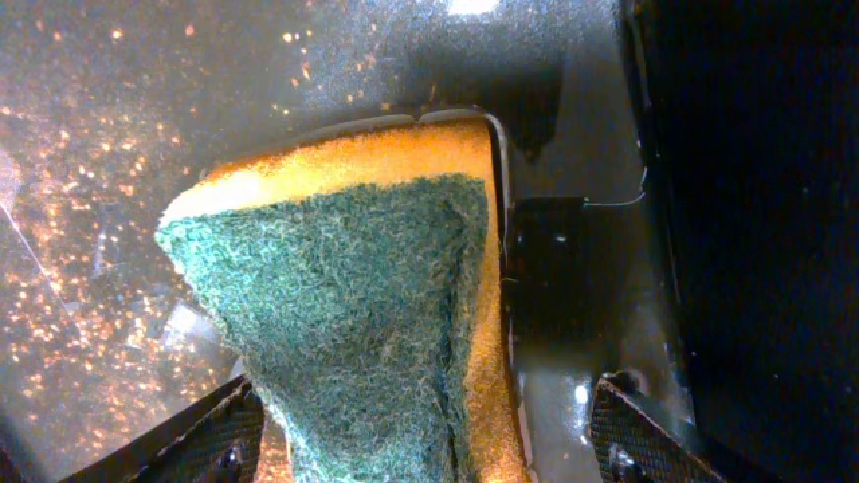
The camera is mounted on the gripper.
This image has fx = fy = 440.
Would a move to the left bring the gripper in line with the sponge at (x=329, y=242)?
Yes.
